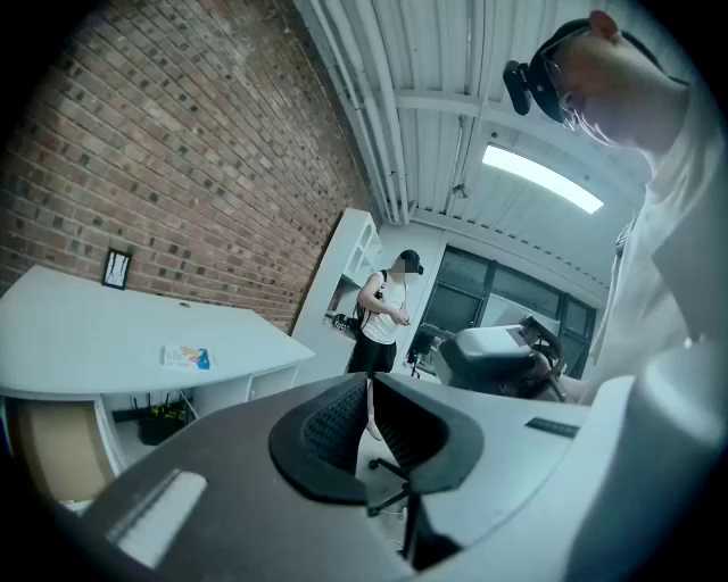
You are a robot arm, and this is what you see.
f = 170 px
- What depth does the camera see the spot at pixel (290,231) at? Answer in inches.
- 47.0 in
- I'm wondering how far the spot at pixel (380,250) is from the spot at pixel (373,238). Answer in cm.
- 29.5 cm
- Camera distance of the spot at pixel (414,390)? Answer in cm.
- 8.2 cm
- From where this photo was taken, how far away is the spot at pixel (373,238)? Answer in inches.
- 68.4 in
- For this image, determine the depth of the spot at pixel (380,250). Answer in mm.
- 2009 mm
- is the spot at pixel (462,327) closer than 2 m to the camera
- Nope
